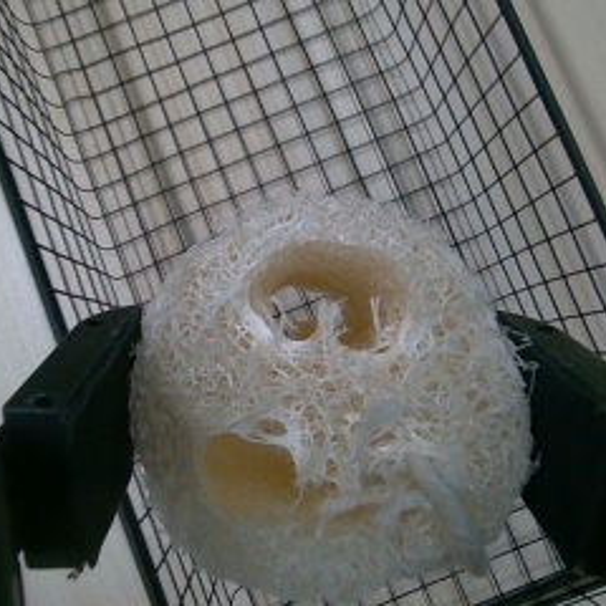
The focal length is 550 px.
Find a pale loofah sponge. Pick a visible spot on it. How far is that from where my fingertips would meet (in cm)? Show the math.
Where the fingertips would meet: at (300, 334), depth ≈ 11.2 cm
Pale loofah sponge: at (334, 443), depth ≈ 7.4 cm
Forward = object depth - fingertip depth = 7.4 - 11.2 = -3.8 cm
Right of the fingertips ≈ 0.2 cm
Down from the fingertips ≈ 1.2 cm
Distance = sqrt(forward^2 + right^2 + down^2) = sqrt((-3.8)^2 + 0.2^2 + 1.2^2) = 4.0 cm
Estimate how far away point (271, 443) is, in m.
0.07
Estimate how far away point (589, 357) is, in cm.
8.0
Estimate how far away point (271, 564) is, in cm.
7.5
